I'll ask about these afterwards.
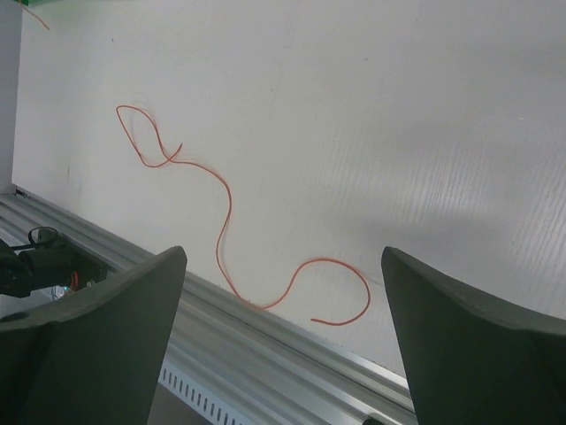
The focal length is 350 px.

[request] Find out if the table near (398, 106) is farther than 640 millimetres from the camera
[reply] no
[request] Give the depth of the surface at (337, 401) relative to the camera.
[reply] 329 millimetres
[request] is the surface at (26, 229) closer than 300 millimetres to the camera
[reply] no
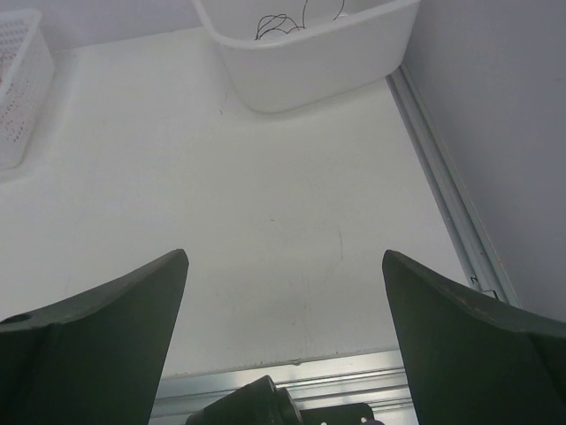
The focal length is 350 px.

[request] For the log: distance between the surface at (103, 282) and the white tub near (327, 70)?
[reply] 441 millimetres
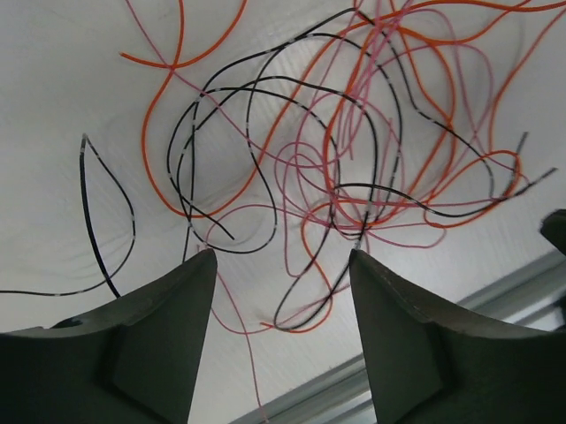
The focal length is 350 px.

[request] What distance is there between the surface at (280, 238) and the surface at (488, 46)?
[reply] 179 millimetres
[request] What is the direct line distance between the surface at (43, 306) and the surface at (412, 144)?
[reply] 269 millimetres
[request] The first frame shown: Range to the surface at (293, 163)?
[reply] 343 millimetres
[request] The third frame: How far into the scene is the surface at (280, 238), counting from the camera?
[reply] 235 millimetres
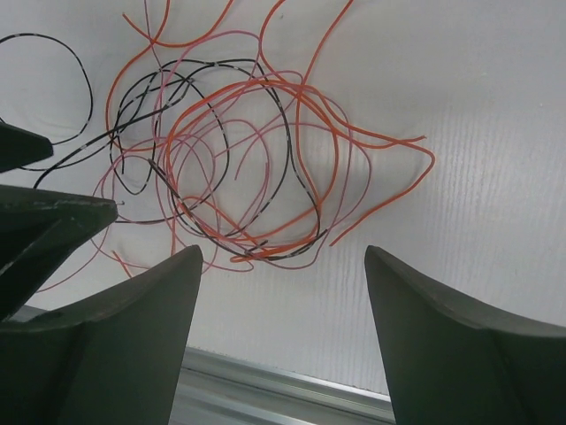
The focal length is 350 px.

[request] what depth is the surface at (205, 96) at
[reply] 261 millimetres
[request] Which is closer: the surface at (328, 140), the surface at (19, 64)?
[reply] the surface at (328, 140)
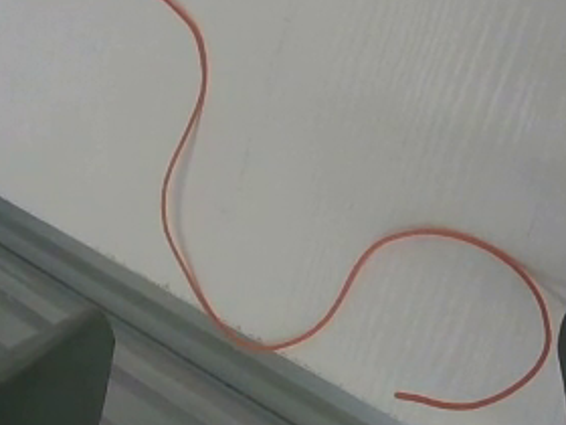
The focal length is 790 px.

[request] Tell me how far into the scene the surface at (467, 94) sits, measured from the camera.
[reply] 277 millimetres
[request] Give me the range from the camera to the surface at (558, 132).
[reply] 258 millimetres
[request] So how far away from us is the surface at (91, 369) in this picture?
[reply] 142 millimetres
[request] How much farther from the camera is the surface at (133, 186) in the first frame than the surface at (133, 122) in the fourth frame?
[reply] 196 millimetres
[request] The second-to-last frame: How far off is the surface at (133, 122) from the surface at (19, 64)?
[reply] 128 millimetres
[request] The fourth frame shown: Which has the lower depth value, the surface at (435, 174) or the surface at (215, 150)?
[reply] the surface at (435, 174)
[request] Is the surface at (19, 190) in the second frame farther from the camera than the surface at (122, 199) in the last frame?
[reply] yes
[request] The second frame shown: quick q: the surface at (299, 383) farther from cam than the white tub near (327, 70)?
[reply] no
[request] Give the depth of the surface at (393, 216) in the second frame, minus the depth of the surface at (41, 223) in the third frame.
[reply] 241 millimetres
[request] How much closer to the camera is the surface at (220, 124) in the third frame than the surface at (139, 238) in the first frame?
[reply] 272 millimetres
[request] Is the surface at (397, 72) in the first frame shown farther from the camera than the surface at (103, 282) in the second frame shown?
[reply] no
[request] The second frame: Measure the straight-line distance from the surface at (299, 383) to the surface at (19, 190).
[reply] 529 millimetres
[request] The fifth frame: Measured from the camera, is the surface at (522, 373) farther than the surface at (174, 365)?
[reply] no
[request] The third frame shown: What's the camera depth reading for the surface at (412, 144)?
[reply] 222 millimetres
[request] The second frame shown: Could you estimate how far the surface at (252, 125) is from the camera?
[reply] 571 millimetres
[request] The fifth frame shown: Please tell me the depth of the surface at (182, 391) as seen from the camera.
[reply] 369 millimetres
